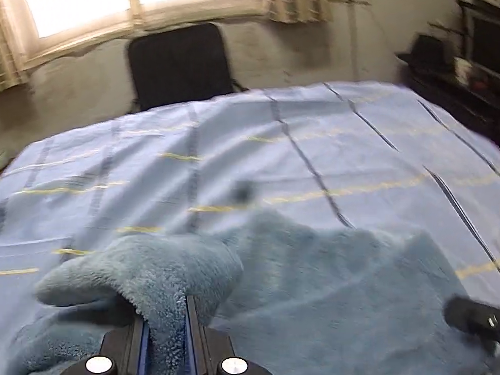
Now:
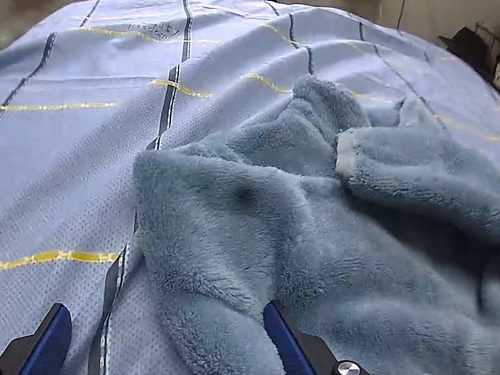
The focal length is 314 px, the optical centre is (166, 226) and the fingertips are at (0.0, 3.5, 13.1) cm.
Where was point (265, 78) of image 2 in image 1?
[135, 227]
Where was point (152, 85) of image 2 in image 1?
[56, 252]
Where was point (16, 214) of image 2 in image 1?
out of view
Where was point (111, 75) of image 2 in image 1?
[39, 239]
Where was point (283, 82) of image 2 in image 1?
[155, 223]
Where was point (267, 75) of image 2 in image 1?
[140, 221]
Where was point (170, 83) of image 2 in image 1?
[65, 251]
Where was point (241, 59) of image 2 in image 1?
[134, 200]
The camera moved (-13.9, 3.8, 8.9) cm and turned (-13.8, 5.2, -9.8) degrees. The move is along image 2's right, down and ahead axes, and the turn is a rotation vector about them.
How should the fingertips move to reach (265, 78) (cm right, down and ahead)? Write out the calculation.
Match in image 1: (135, 227)
Lens distortion: too large to triangulate
Depth ~ 23.7 cm
Right of the camera ~ 8.5 cm
Down from the camera ~ -12.6 cm
Offset = (right, down, depth) - fingertips = (8.5, -12.6, 23.7) - (0.0, 3.5, 13.1) = (8.5, -16.1, 10.6) cm
Would the fingertips close on that exact spot? no
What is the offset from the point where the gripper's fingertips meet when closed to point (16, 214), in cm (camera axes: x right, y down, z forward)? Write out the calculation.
Match in image 1: out of view, so can't triangulate
Depth ~ 16.7 cm
Right of the camera ~ -8.7 cm
Down from the camera ~ -0.7 cm
Offset = (right, down, depth) - fingertips = (-8.7, -0.7, 16.7) - (0.0, 3.5, 13.1) = (-8.7, -4.2, 3.6) cm
Would the fingertips close on that exact spot? no
